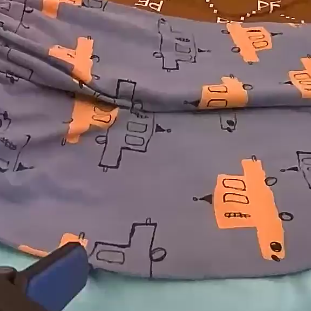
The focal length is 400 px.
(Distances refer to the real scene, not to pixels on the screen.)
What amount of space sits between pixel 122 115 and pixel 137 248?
0.419 ft

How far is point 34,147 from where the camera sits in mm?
268

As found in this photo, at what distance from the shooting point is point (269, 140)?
307 mm

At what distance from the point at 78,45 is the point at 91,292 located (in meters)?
0.233

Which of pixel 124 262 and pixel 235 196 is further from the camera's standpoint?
pixel 235 196

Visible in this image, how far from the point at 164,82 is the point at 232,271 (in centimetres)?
18.3

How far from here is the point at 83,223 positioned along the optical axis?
231 mm

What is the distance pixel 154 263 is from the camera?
0.207 meters

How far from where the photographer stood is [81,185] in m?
0.258

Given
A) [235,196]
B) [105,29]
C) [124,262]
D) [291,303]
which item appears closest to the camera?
[291,303]

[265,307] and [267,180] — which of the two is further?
[267,180]

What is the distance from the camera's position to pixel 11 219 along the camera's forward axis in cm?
21.5

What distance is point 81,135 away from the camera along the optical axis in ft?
0.963

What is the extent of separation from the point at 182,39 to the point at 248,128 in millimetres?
140

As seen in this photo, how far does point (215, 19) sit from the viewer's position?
1.541 ft

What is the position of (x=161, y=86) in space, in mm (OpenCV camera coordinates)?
(4, -57, 329)

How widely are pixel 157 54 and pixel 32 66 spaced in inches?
5.07

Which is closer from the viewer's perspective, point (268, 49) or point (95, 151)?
point (95, 151)

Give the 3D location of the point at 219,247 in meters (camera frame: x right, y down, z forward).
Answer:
(0.035, 0.051, 0.218)

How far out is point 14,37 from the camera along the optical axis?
29.6cm

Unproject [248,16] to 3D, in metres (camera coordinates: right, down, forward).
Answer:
(0.114, -0.174, 0.473)

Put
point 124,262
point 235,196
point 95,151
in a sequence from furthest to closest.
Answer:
point 95,151 → point 235,196 → point 124,262

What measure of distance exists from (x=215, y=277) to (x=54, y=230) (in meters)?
0.092
